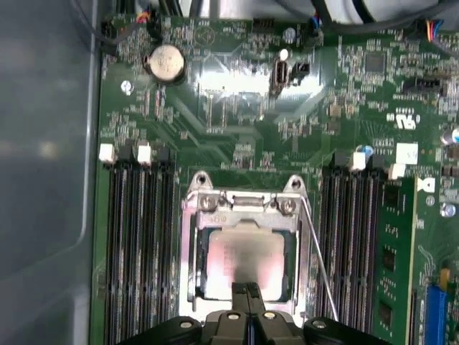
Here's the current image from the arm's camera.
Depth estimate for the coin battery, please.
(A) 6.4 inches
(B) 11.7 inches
(A)
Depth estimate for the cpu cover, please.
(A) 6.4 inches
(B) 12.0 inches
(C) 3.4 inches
(A)
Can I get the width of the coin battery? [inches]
0.8 inches
